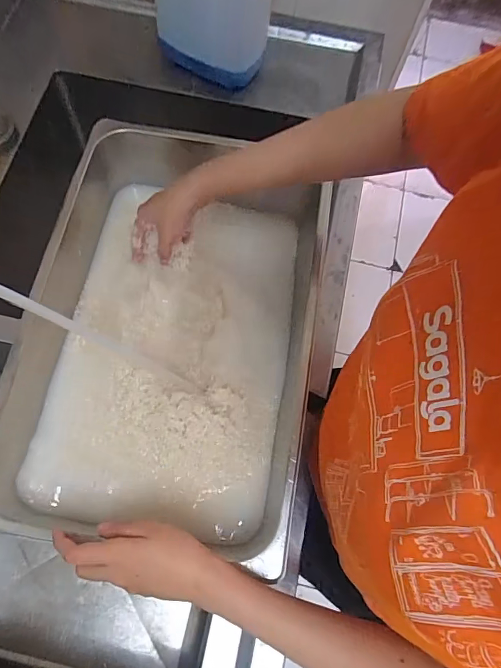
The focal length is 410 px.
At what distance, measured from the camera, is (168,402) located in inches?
19.08

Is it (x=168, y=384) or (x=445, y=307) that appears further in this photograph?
(x=168, y=384)

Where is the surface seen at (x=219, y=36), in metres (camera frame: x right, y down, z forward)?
(-0.091, -0.768, 1.227)

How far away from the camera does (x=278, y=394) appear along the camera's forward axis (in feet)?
1.691

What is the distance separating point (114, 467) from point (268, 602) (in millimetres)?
237

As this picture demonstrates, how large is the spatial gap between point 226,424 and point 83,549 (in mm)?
213

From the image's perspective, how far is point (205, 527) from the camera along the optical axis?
43.2 cm

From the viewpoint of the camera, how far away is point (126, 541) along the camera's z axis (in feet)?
1.131

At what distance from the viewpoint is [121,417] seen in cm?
48.6

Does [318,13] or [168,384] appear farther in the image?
[318,13]

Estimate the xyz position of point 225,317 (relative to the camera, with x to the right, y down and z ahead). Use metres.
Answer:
(-0.036, -0.016, 0.570)

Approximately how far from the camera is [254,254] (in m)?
0.619

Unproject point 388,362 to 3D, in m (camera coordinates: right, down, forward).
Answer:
(0.093, 0.023, 0.290)

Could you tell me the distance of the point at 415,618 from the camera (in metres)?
0.217

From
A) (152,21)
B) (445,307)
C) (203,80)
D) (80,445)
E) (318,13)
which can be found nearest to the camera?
(445,307)

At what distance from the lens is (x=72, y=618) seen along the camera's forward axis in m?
0.690

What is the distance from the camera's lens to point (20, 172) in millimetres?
825

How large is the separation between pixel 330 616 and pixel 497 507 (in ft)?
0.651

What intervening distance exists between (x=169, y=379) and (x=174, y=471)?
4.49 inches

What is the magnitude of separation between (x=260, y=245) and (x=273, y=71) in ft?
1.352

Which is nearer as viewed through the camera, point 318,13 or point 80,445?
point 80,445

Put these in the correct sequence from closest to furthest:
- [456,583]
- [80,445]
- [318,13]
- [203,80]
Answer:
[456,583] < [80,445] < [203,80] < [318,13]

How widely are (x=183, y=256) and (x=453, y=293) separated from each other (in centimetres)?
40.3
